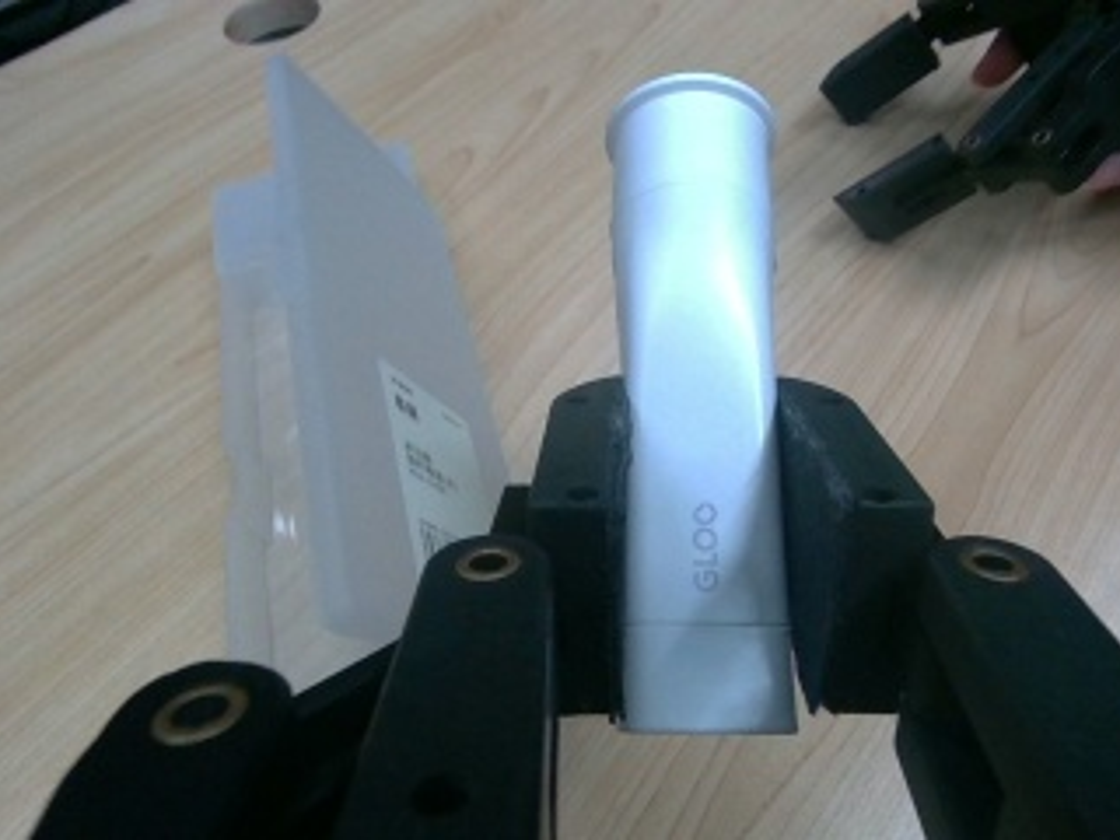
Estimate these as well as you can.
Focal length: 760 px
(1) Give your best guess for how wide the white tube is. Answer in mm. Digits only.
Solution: 19
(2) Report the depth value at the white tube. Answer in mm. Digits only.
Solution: 90
